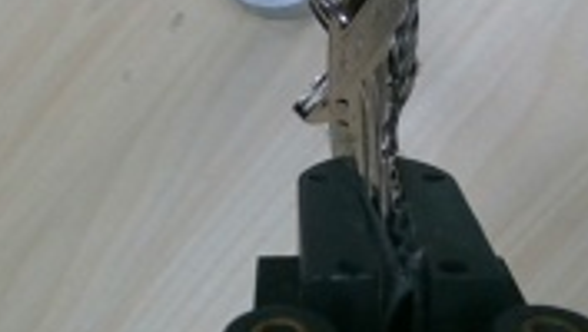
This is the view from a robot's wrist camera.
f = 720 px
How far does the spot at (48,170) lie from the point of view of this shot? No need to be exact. 33 centimetres
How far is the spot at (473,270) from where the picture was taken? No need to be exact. 8 centimetres
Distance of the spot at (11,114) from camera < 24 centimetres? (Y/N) N
